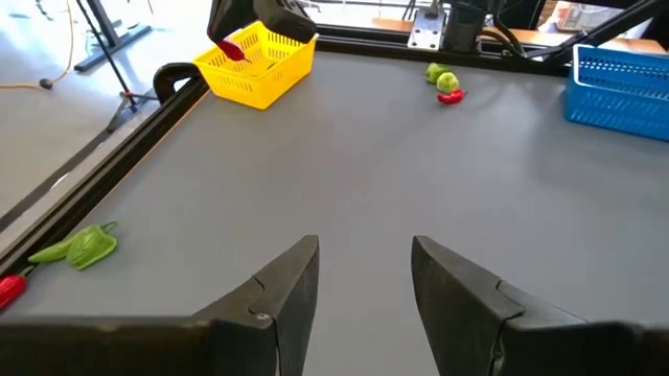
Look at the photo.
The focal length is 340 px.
### Tapping the red chili near column 452, row 98 on its left side as the camera sees it: will that move the red chili near column 452, row 98 away from the green pepper near column 94, row 243?
yes

### Suppose a caption reads 'the red chili near column 452, row 98 appears on the right side of the green pepper near column 94, row 243'. Is the caption in error?
no

### If someone said the red chili near column 452, row 98 is farther from the camera than the green pepper near column 94, row 243, would they be right or wrong?
right

### If an editor dragged the two together until they overlapped, respecting occlusion by depth, which of the green pepper near column 94, row 243 or the red chili near column 452, row 98 would get covered?
the red chili

